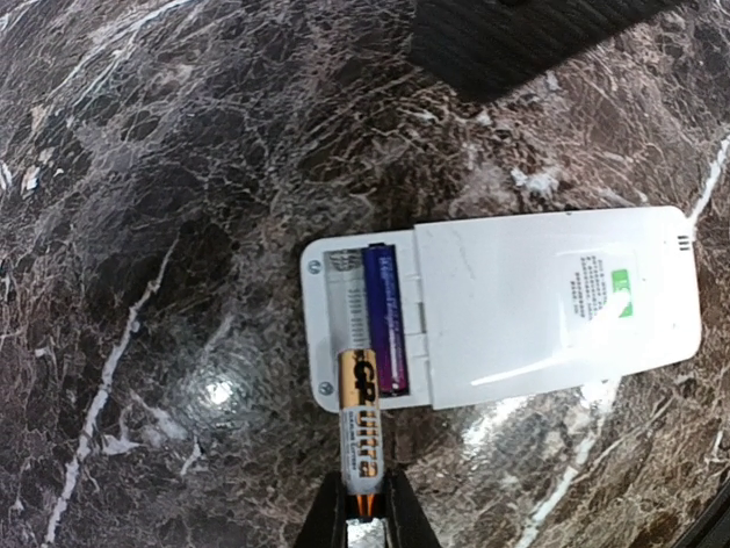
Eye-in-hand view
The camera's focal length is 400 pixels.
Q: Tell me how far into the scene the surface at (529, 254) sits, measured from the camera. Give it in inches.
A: The z-distance from the camera to the surface at (529, 254) is 4.4 in.
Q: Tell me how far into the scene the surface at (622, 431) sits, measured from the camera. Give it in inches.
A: The z-distance from the camera to the surface at (622, 431) is 4.7 in.
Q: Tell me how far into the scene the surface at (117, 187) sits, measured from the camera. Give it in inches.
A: The z-distance from the camera to the surface at (117, 187) is 5.4 in.
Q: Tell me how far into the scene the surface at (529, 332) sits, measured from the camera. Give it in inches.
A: The z-distance from the camera to the surface at (529, 332) is 4.3 in.
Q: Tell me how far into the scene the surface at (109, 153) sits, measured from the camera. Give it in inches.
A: The z-distance from the camera to the surface at (109, 153) is 5.5 in.
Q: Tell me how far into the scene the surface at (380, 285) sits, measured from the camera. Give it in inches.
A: The z-distance from the camera to the surface at (380, 285) is 4.5 in.
